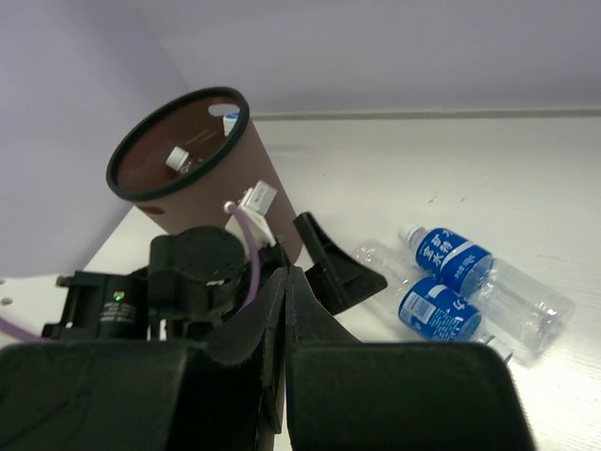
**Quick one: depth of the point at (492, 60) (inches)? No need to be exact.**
23 inches, roughly.

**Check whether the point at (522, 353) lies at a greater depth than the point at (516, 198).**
No

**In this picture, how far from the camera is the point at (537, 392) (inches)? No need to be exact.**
It's about 15 inches away.

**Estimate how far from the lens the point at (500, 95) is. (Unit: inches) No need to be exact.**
Roughly 25 inches from the viewpoint.

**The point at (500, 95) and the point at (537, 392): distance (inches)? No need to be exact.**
Roughly 19 inches.

